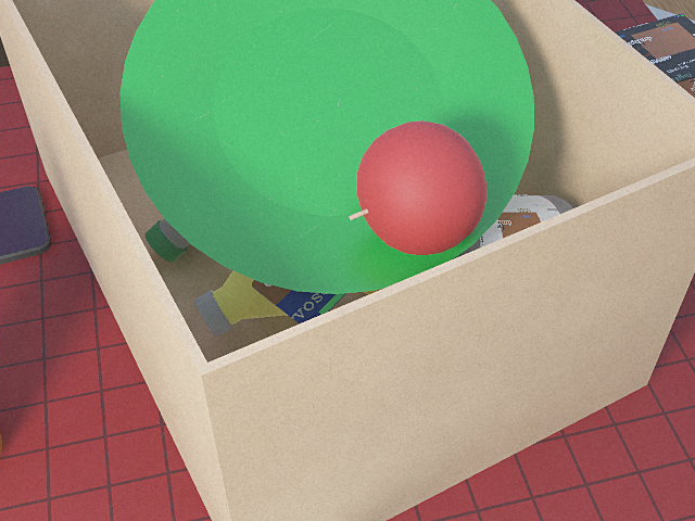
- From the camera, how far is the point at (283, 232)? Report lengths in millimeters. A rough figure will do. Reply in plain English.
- The point at (283, 232) sits about 526 millimeters away.
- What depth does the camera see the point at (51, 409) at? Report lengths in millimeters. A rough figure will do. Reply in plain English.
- 622 millimeters from the camera.
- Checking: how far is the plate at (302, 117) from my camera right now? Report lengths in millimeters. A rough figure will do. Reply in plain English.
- I'd estimate 555 millimeters.
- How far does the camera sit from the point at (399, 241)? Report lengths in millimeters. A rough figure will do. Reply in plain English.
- It's roughly 483 millimeters from the lens.
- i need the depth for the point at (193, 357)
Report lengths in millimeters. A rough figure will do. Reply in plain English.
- Its depth is about 380 millimeters.
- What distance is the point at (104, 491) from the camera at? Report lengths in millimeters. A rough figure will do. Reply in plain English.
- The depth is 583 millimeters.
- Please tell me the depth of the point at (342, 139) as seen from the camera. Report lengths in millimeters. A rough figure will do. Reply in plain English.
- 552 millimeters or so.
